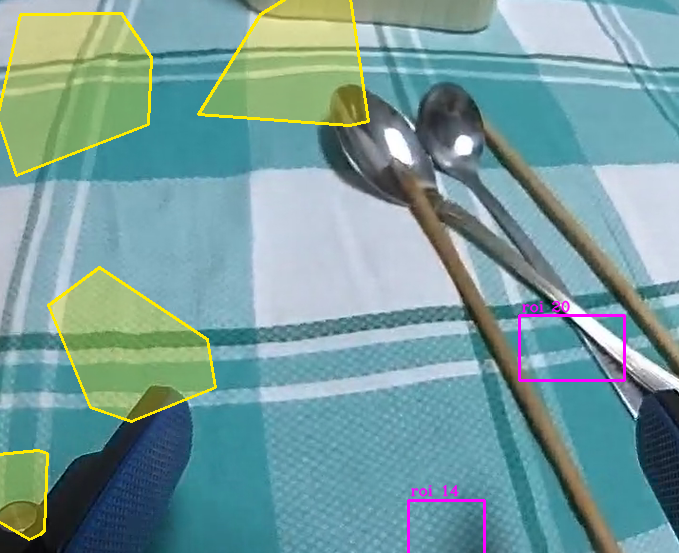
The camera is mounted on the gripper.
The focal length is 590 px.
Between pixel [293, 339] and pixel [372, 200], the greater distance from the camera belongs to pixel [372, 200].
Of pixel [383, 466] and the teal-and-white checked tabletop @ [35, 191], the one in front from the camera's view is pixel [383, 466].
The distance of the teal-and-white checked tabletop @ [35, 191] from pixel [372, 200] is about 14.9 centimetres.
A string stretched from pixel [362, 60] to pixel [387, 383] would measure 18.8 centimetres.
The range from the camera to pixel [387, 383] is 19.6 centimetres.
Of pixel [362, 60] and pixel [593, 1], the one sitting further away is pixel [593, 1].
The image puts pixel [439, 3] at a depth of 32.0 centimetres.
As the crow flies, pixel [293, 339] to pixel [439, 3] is 23.0 centimetres.
